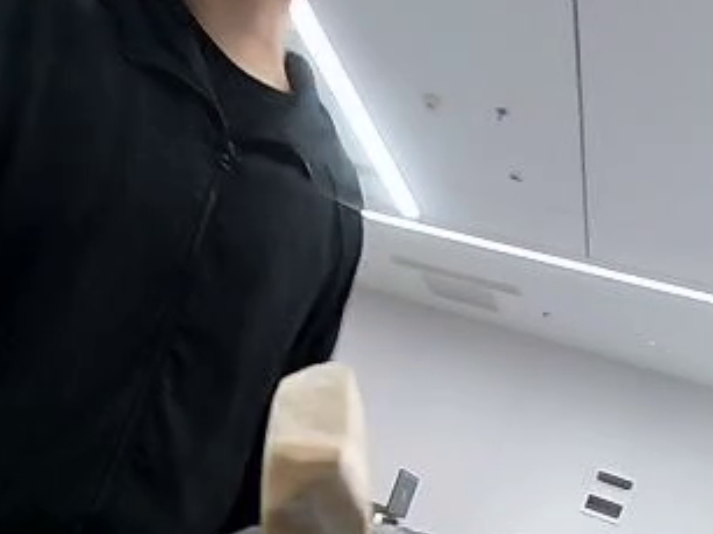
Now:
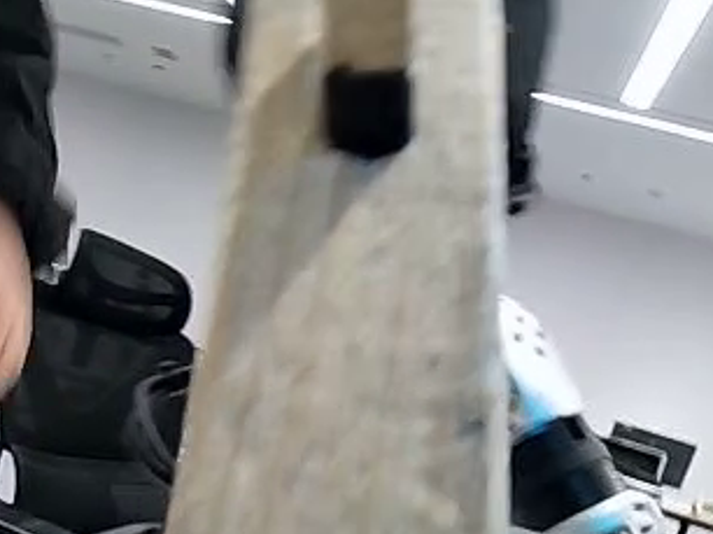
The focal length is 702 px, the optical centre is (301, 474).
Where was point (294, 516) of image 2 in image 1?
moved
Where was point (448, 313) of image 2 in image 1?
moved
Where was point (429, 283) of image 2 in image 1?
moved
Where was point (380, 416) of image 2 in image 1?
moved
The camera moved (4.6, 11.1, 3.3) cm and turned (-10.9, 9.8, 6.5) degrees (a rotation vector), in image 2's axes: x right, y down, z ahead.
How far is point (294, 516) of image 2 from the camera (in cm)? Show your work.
Match in image 1: it moved, so can't triangulate
Estimated depth ≈ 8.2 cm
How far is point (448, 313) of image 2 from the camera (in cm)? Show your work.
Match in image 1: it moved, so can't triangulate
Estimated depth ≈ 9.0 cm
